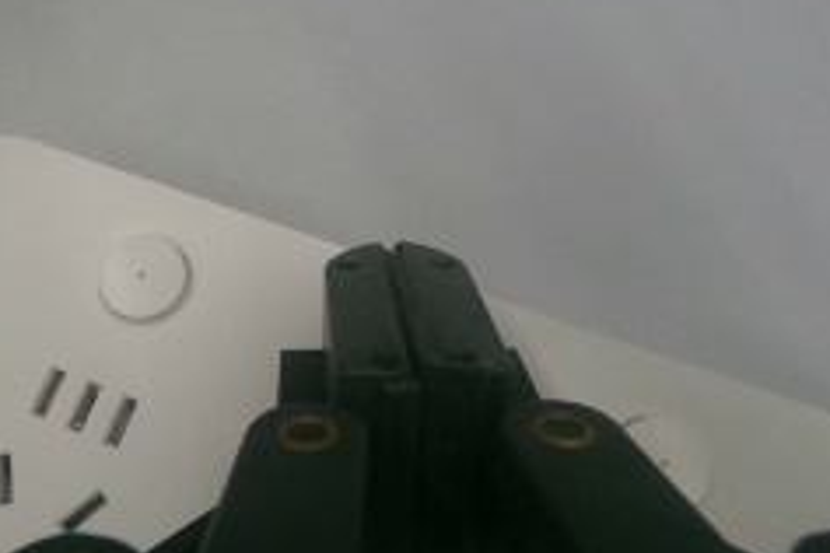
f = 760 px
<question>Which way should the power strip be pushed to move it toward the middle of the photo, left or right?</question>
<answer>right</answer>
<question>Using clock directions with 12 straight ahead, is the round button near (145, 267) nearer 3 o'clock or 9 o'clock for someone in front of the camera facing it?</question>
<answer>3 o'clock</answer>
